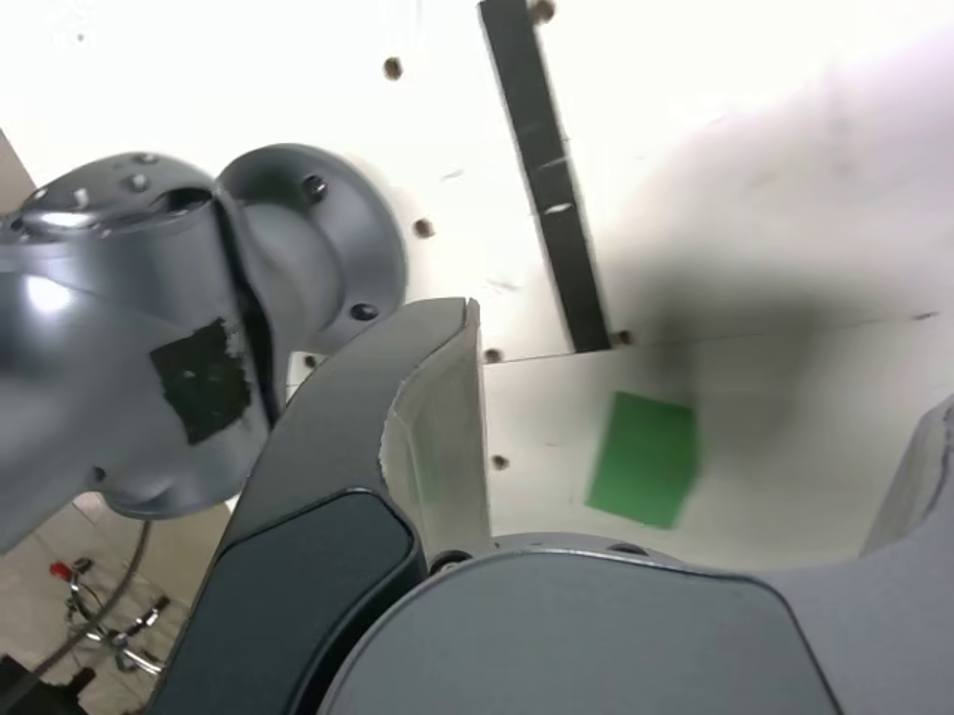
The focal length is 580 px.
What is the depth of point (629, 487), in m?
0.251
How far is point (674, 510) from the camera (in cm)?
24.9
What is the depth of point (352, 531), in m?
0.069
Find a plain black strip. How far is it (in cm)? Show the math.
Position in the image: (509, 26)
Opposite edges: (526, 179), (570, 168)
Size in pixels = sqrt((570 - 526)^2 + (179 - 168)^2) = 45 px
Real size ≈ 1.8 cm
Distance from the camera = focal length * real size / size in pixels = 580 * 1.8 / 45 = 23.2 cm
